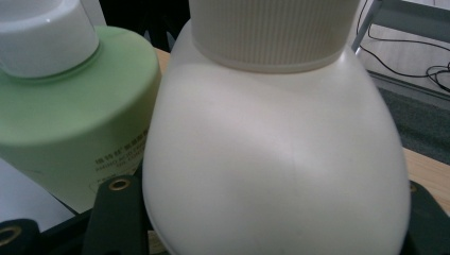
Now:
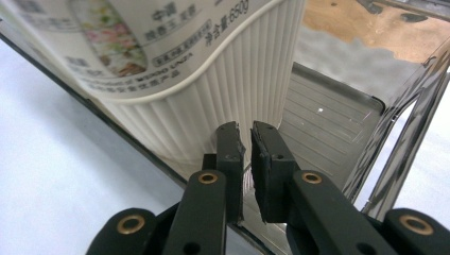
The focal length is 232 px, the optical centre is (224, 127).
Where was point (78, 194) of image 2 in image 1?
out of view
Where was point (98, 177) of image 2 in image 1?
out of view
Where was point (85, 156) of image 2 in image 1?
out of view
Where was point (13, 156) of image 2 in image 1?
out of view
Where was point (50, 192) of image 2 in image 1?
out of view
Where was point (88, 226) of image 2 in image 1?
out of view
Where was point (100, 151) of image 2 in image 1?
out of view
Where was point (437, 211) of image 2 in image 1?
out of view
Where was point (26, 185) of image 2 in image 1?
out of view
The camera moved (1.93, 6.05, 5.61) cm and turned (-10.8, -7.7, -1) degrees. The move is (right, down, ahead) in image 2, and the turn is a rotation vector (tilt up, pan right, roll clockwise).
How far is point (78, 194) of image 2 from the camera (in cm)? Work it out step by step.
Match in image 1: out of view, so can't triangulate
Depth by eye ≈ 17.5 cm
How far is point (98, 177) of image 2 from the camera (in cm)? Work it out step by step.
Match in image 1: out of view, so can't triangulate
Depth by eye ≈ 18.0 cm
